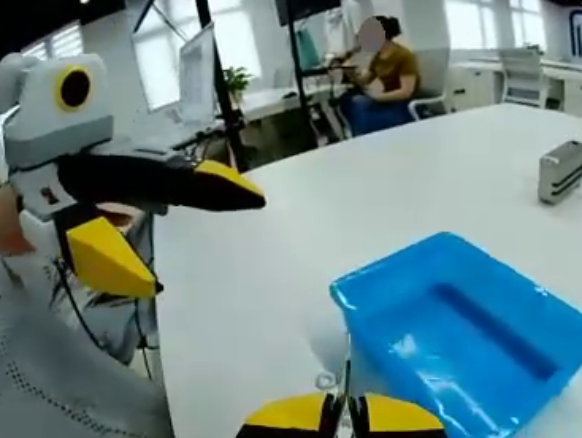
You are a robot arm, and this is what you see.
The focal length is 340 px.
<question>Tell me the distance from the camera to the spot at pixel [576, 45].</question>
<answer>Approximately 4.17 metres.</answer>
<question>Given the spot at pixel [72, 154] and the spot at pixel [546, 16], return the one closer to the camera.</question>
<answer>The spot at pixel [72, 154], I think.</answer>
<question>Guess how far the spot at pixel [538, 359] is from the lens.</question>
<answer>About 0.18 metres.</answer>
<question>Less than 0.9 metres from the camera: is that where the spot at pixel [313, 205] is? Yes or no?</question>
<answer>yes</answer>
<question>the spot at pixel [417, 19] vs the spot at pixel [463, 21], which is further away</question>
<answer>Probably the spot at pixel [463, 21].</answer>
